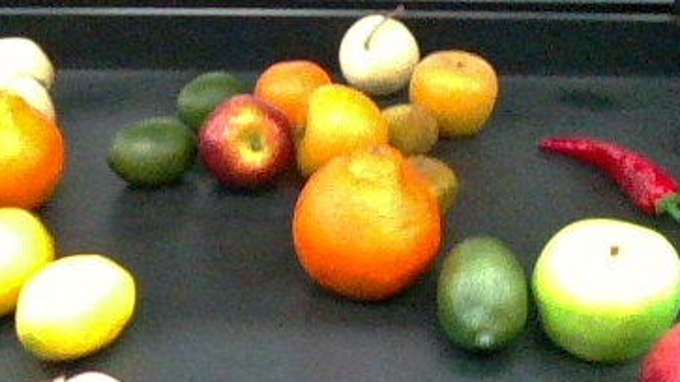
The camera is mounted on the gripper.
(1) closest to cam between the red chilli and the orange seen at (364, 220)? Reply in plain English.
Solution: Comparing the red chilli with the orange seen at (364, 220), the nearer to the camera is the orange.
(2) Is the lemon seen at (77, 304) more than 17 cm in width?
Solution: No
(3) width of the orange seen at (364, 220)? Reply in plain English.
Solution: The orange seen at (364, 220) is approximately 10.5 cm in width.
(4) Could you tell me how far apart the red chilli seen at (647, 184) and the orange seen at (364, 220) really are? Reply in plain English.
Solution: In the real scene, the red chilli seen at (647, 184) and the orange seen at (364, 220) are separated by 30.3 cm, point to point.
